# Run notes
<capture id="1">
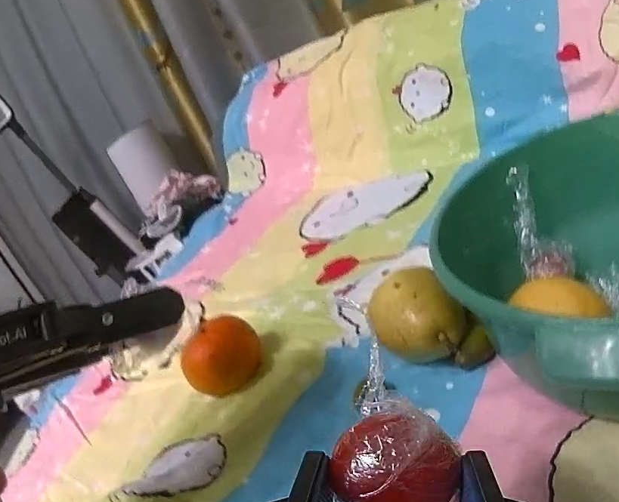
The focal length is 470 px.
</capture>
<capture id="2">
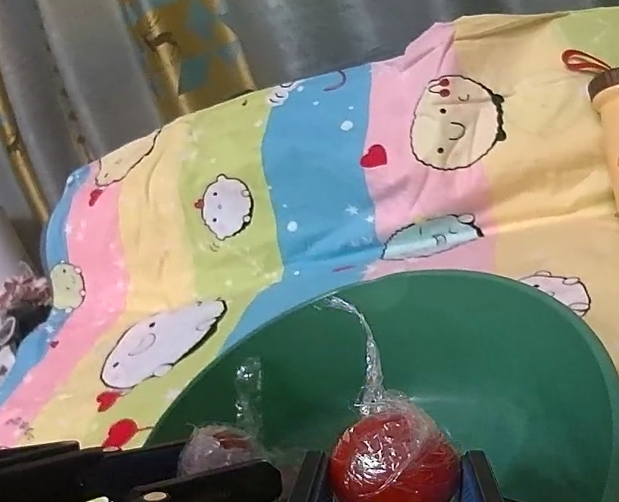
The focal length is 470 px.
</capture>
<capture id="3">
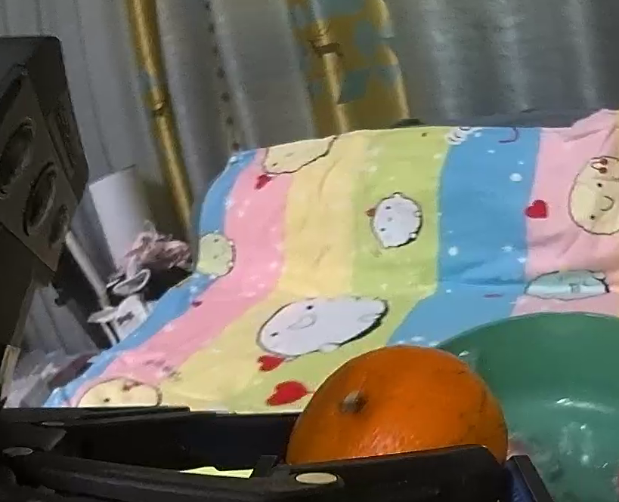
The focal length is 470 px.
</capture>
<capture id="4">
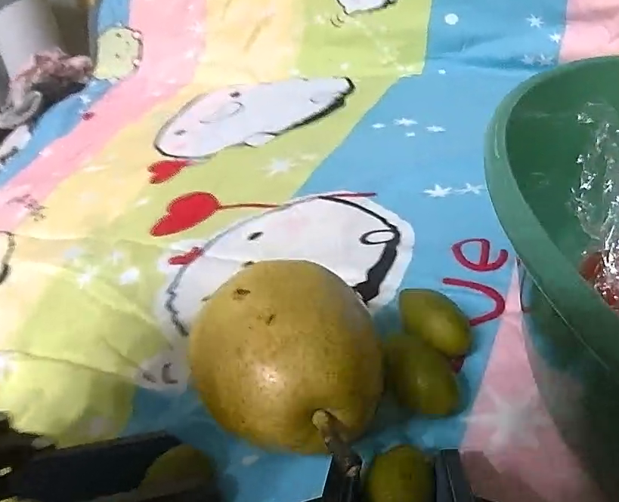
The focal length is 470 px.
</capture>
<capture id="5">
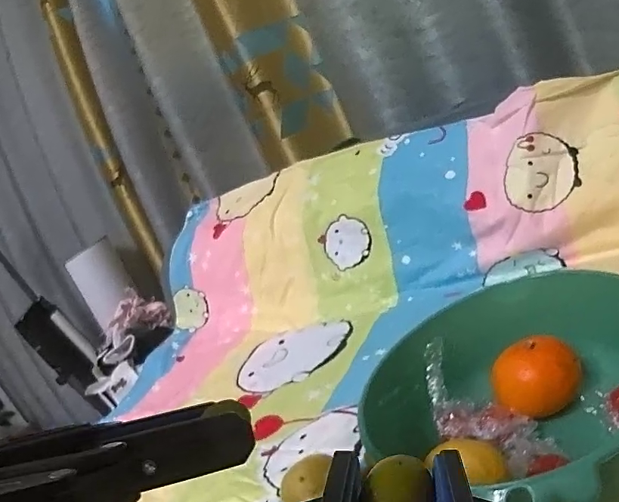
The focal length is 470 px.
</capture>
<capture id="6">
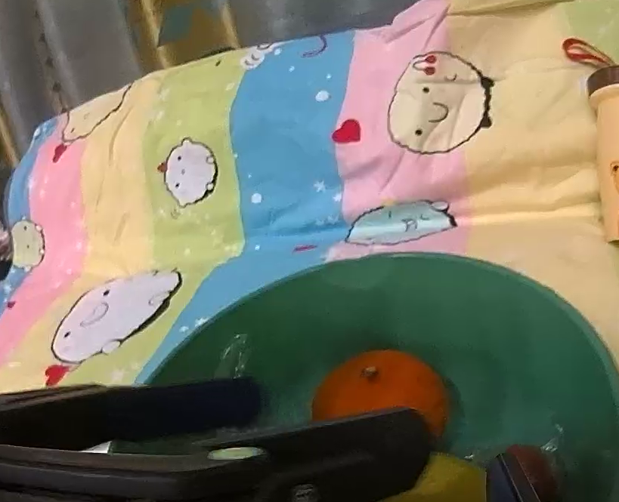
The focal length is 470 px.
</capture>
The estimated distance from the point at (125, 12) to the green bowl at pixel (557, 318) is 42.3 in.
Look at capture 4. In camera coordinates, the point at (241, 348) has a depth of 4.3 in.
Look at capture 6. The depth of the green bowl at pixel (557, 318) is 6.5 in.
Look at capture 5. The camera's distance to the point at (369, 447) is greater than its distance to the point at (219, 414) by 4.2 in.
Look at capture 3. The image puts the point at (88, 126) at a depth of 57.1 in.
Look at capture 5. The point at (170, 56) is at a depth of 45.2 in.
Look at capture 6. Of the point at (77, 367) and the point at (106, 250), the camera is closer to the point at (77, 367).
